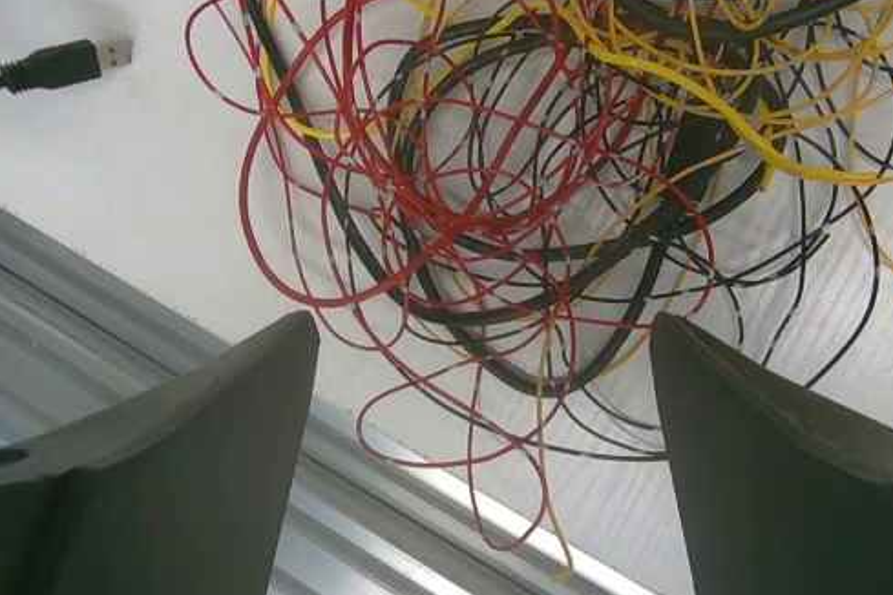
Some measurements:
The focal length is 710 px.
Query: Q: lateral offset of the metal-tipped plug at <66, 62> from the end effector's fingertips.
Result: 17.4 centimetres left
Query: What's the depth of the metal-tipped plug at <66, 62> in this frame?
Result: 29.7 centimetres
